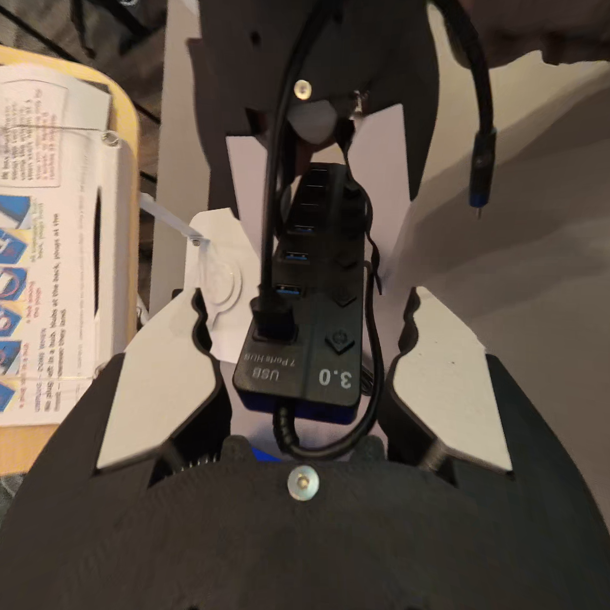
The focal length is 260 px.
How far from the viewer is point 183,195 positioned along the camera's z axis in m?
0.438

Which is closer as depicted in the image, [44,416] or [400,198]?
[400,198]

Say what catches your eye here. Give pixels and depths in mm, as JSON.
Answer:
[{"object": "black USB plug", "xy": [273, 316], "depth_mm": 94}, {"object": "white base plate", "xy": [215, 281], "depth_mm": 381}, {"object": "printed sheet", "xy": [66, 230], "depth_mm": 204}, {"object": "loose blue-tipped plug", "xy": [482, 172], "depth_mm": 111}, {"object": "black multi-port USB hub", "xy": [316, 331], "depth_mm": 102}]

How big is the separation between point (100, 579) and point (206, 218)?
1.396 ft

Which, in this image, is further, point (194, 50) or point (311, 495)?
point (194, 50)

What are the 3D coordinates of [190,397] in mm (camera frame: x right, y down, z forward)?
(-31, 25, 69)

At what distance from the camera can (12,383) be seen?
198 millimetres

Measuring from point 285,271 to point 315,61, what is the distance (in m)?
0.080

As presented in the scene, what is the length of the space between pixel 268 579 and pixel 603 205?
1.040 feet

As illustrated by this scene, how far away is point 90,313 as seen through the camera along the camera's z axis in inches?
8.14

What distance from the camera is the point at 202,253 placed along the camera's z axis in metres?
0.400

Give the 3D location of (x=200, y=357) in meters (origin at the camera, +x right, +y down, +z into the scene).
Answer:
(-0.033, 0.017, 0.081)

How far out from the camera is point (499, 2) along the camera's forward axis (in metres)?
0.134

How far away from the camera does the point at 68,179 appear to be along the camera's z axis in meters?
0.204

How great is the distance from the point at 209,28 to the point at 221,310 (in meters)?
0.314

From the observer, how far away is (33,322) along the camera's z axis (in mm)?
202

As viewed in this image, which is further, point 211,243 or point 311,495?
point 211,243

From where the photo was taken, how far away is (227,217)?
38.4cm
